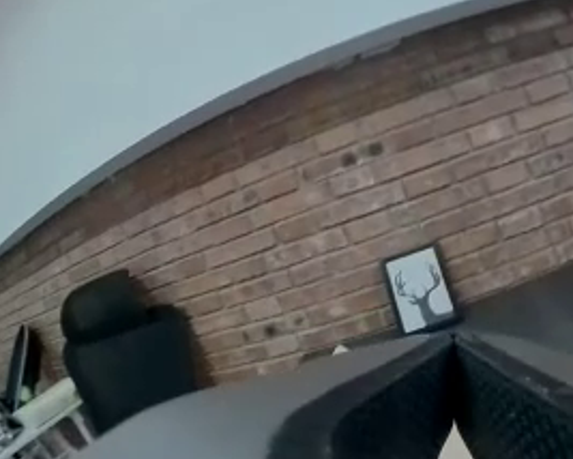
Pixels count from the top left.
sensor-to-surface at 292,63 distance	66.0 cm
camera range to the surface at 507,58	55.7 cm
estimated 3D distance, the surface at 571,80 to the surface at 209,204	101.2 cm
